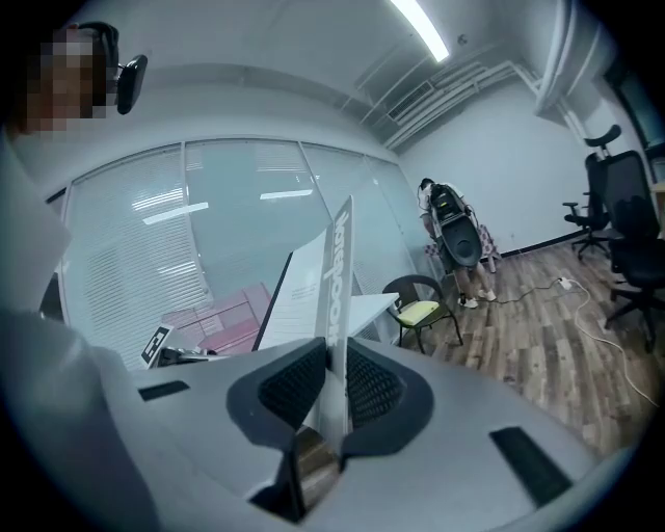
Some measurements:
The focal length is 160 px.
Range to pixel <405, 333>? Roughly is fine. About 158 cm
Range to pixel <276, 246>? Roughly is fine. About 108 cm
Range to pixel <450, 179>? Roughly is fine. About 218 cm
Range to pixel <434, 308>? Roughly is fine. About 112 cm
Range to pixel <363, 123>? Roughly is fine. About 235 cm
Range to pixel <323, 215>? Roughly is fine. About 138 cm
